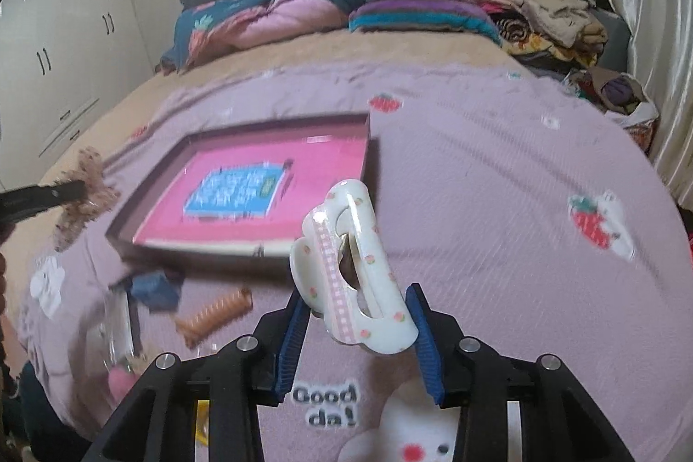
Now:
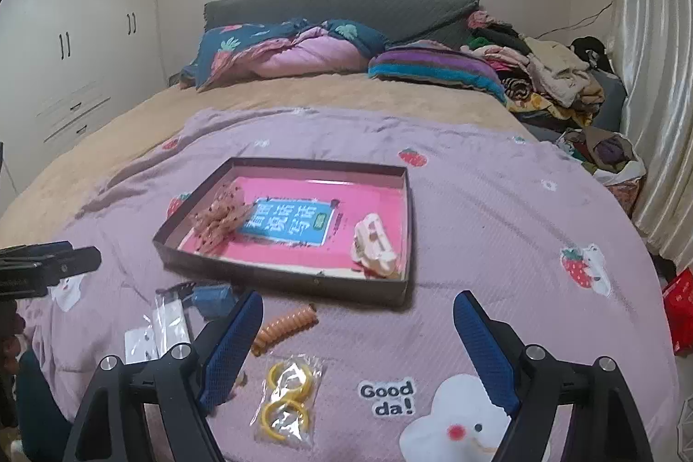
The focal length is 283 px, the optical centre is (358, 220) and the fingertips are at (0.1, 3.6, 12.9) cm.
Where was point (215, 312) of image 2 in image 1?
[155, 304]
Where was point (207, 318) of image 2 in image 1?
[151, 309]
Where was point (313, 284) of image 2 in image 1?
[252, 262]
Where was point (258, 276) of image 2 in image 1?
[198, 259]
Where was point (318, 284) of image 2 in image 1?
[256, 262]
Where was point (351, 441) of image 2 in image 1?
[281, 453]
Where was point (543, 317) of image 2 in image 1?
[546, 291]
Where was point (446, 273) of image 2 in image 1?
[416, 238]
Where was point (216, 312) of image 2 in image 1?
[155, 303]
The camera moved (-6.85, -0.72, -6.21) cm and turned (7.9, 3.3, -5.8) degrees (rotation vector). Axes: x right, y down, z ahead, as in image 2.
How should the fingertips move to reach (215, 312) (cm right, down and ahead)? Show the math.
Match in image 1: (155, 304)
Lens distortion: too large to triangulate
Depth ≈ 24.8 cm
Right of the camera ≈ -14.4 cm
Down from the camera ≈ 9.3 cm
Offset = (right, down, depth) − fingertips = (-14.4, 9.3, 24.8) − (0.1, 3.6, 12.9) = (-14.5, 5.7, 11.9) cm
Would the fingertips close on that exact spot? no
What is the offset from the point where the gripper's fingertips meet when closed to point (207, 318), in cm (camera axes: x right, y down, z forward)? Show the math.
Match in image 1: (151, 309)
Lens distortion: too large to triangulate
Depth ≈ 25.1 cm
Right of the camera ≈ -15.6 cm
Down from the camera ≈ 10.1 cm
Offset = (right, down, depth) − fingertips = (-15.6, 10.1, 25.1) − (0.1, 3.6, 12.9) = (-15.7, 6.5, 12.2) cm
Would the fingertips close on that exact spot? no
